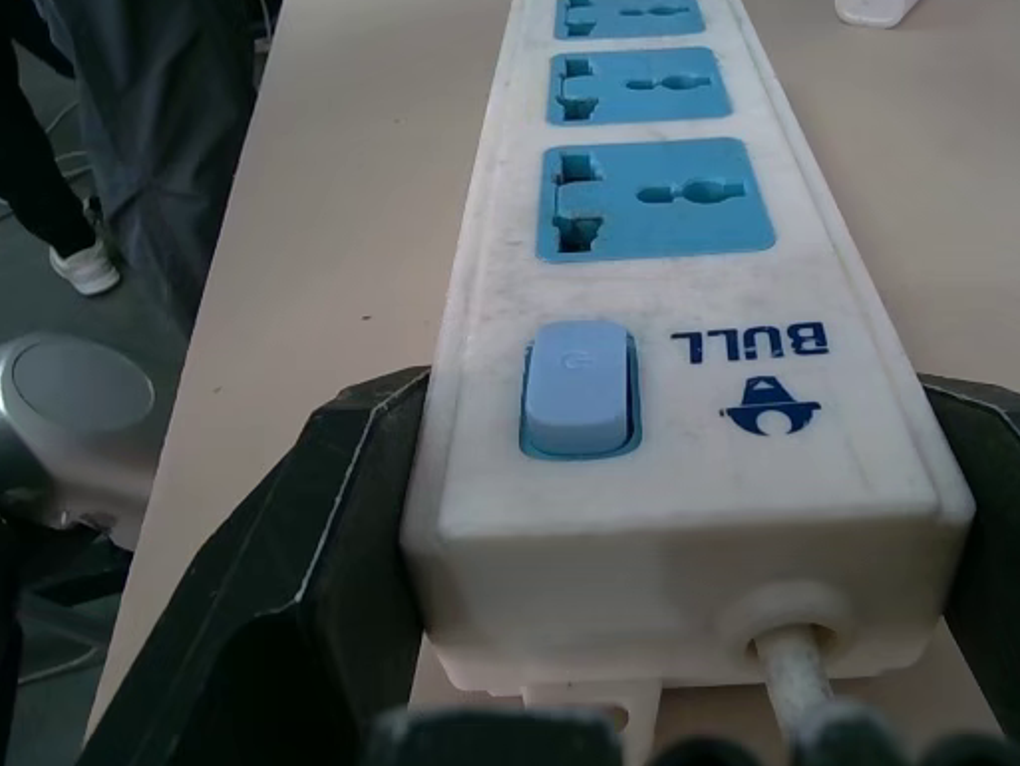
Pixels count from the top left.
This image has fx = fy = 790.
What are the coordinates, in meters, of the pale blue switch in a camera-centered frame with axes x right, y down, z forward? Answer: [-0.003, 0.009, 0.078]
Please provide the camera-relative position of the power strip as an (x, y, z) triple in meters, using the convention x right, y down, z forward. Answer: [0.008, 0.013, 0.076]
